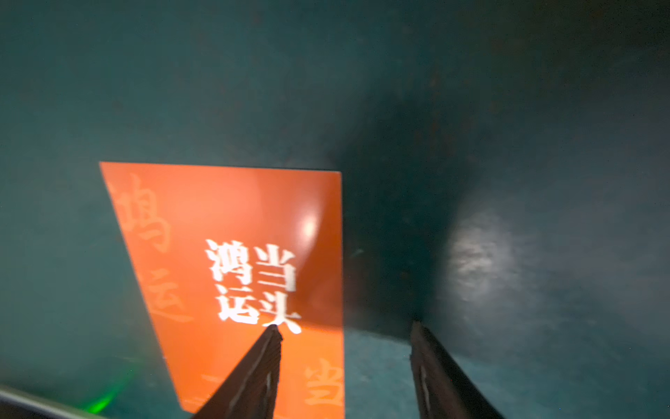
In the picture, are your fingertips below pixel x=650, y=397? no
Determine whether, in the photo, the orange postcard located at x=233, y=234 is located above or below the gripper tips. above
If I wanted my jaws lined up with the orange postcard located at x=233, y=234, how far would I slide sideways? left by 4.4cm
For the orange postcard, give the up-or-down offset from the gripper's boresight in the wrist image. up by 3.5cm
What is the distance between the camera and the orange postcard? around 9.7cm
